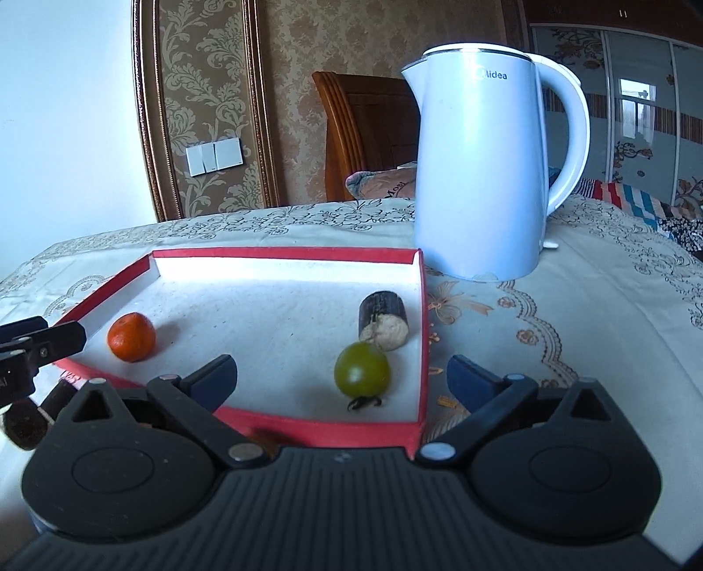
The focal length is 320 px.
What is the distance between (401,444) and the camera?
14.0 centimetres

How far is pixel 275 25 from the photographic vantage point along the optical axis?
88.8 cm

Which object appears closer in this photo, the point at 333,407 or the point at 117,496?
the point at 117,496

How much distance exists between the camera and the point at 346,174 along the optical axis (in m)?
1.13

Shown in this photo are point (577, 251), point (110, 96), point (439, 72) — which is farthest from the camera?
point (110, 96)

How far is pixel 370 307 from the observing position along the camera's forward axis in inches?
8.75

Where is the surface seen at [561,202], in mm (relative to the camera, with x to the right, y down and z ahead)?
(242, -83, 295)

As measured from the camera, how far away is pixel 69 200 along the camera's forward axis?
0.70 meters

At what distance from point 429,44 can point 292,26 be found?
0.85 m

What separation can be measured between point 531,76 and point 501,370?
26.3 cm

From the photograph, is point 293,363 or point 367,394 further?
point 293,363

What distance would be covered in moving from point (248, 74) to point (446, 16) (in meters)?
1.36

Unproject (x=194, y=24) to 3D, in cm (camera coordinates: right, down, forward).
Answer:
(-44.1, -75.9, 68.8)

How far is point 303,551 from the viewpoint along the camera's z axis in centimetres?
3.4

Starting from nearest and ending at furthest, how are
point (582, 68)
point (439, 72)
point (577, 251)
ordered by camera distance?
point (439, 72)
point (577, 251)
point (582, 68)

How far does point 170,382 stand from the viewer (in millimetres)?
83

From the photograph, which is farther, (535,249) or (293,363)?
(535,249)

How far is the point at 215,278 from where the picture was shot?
13.55 inches

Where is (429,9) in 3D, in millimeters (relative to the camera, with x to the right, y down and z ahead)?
(484, -1466, 1297)

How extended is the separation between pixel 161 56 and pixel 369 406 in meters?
1.01

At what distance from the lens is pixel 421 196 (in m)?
0.33

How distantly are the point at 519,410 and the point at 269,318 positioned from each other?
0.743 ft

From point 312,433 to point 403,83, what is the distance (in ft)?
5.01
